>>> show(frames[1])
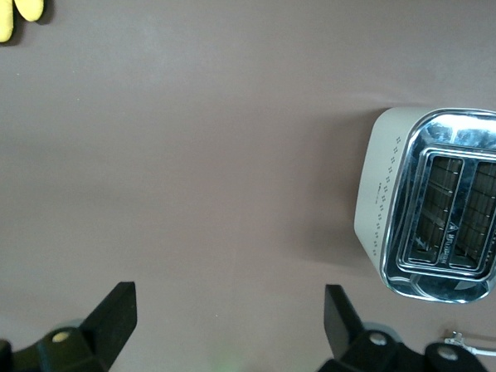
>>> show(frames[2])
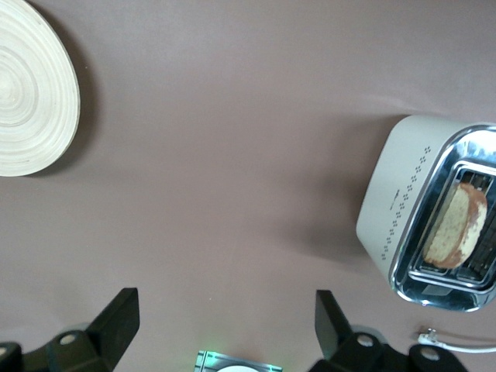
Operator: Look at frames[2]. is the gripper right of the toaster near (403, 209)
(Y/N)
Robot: N.
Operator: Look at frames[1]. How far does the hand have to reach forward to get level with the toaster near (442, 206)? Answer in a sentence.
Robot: The remaining forward travel before the fingers are even with the toaster near (442, 206) is 9.5 inches.
